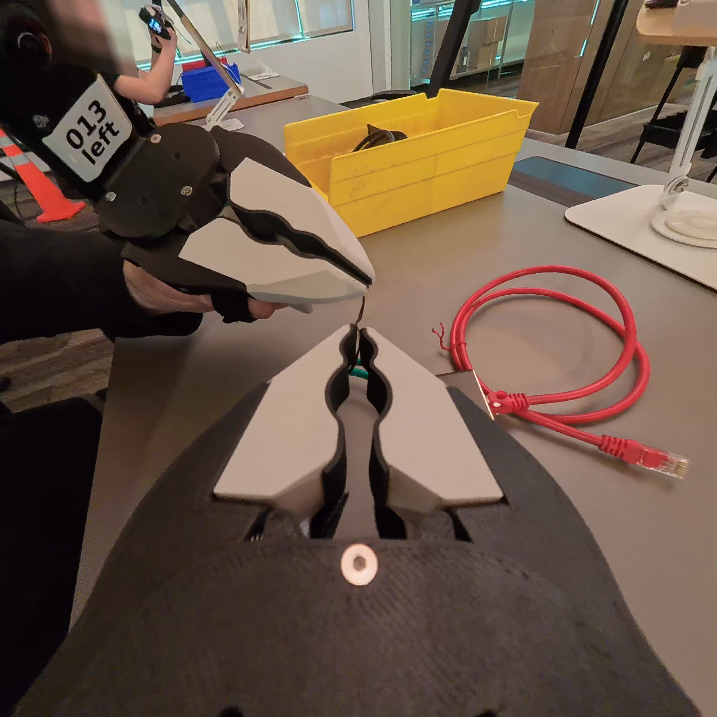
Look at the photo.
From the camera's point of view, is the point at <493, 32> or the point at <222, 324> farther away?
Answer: point at <493, 32>
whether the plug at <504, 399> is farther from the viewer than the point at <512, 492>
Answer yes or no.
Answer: Yes.
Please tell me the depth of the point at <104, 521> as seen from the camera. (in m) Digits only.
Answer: 0.197
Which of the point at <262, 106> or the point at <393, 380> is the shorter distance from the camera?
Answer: point at <393, 380>
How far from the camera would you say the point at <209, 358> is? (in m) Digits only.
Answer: 0.288
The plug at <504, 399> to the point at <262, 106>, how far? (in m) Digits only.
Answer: 1.870
